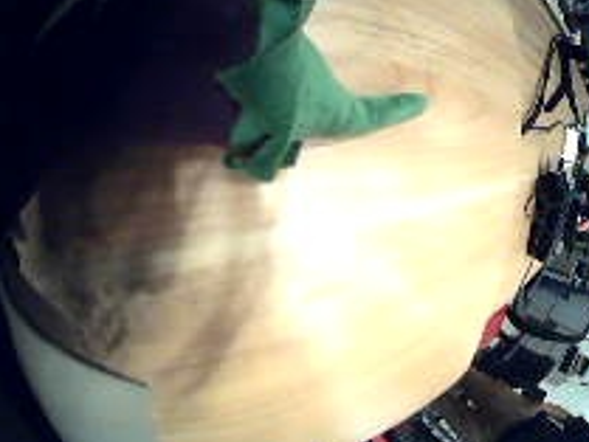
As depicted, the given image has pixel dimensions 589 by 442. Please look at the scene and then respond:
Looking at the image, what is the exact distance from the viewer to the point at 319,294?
0.112 m

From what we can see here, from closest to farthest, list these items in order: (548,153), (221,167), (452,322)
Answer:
(221,167)
(452,322)
(548,153)

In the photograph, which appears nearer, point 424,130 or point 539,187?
point 424,130

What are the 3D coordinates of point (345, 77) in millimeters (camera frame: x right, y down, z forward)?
(18, -65, 82)

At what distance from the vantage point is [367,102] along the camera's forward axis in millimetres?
79

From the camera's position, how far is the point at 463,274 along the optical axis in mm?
139

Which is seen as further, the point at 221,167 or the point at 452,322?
the point at 452,322

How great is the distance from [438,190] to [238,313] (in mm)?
135

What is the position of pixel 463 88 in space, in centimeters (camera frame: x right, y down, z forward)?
(10.3, -8.9, 9.0)

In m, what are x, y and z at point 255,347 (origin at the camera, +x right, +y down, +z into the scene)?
(-0.027, 0.070, 0.115)

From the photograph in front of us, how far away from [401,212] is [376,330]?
0.282 feet

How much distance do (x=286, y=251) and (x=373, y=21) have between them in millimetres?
123

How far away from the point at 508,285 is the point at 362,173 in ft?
1.480

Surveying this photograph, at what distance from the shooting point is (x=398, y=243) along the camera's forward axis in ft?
0.373

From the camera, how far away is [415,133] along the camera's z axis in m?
0.095

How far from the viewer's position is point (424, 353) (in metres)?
0.159

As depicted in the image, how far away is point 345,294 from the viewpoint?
0.380 ft

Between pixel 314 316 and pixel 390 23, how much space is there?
0.544 ft

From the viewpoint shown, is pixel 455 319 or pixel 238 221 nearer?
pixel 238 221

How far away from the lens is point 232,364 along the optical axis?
115 millimetres

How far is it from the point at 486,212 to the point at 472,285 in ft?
0.251

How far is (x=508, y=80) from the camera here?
0.301ft

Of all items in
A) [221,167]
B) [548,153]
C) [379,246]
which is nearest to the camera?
[221,167]
